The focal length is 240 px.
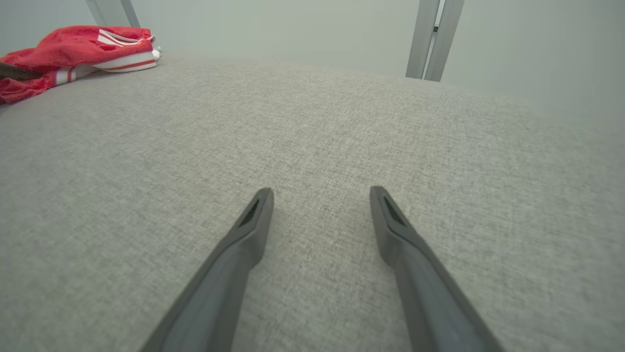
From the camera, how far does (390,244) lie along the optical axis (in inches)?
3.20

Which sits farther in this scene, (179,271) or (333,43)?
(333,43)

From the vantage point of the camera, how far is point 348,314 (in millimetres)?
78

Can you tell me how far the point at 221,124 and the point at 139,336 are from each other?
5.11 inches

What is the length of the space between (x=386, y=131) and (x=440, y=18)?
0.449 metres

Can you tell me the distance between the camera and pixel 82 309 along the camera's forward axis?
0.084 meters

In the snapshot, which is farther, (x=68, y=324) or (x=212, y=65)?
(x=212, y=65)

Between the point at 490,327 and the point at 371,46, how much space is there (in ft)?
1.907

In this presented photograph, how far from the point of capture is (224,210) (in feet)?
0.369

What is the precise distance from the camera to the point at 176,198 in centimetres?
12.0

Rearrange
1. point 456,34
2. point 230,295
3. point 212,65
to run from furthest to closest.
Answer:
point 456,34, point 212,65, point 230,295

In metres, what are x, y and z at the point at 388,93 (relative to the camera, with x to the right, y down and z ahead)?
(0.065, -0.069, 0.205)

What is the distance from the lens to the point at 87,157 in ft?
0.495

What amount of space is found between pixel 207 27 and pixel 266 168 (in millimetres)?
797

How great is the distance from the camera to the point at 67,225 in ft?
0.367

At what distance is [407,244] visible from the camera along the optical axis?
0.249ft

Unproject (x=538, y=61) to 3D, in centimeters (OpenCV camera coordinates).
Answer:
(41.0, -20.6, 41.7)

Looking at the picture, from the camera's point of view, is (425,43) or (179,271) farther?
(425,43)

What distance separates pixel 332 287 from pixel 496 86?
1.883 ft

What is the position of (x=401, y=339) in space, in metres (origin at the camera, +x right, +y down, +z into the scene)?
(0.027, 0.050, 0.073)

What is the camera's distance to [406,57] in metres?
0.521

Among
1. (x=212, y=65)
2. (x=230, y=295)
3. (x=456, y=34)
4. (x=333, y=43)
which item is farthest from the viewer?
(x=333, y=43)

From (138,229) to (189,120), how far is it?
0.096 m
